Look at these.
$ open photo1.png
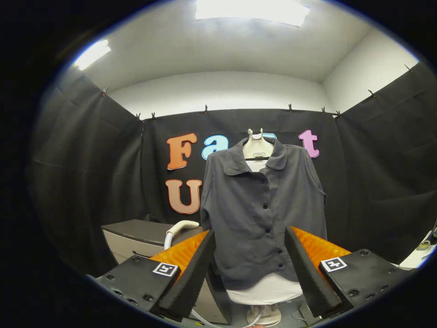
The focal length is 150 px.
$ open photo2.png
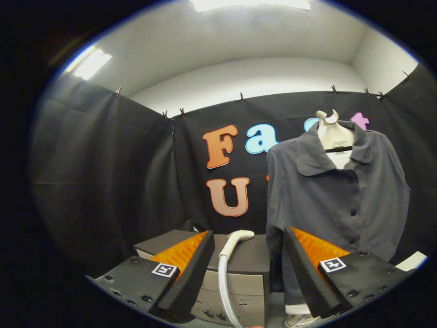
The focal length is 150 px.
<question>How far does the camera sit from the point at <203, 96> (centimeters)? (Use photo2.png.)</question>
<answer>153 cm</answer>
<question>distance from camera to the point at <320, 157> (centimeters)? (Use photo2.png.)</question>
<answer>29 cm</answer>
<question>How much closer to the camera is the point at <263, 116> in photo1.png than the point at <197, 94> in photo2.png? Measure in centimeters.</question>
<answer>34 cm</answer>
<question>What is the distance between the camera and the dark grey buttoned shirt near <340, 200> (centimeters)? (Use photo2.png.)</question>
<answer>24 cm</answer>
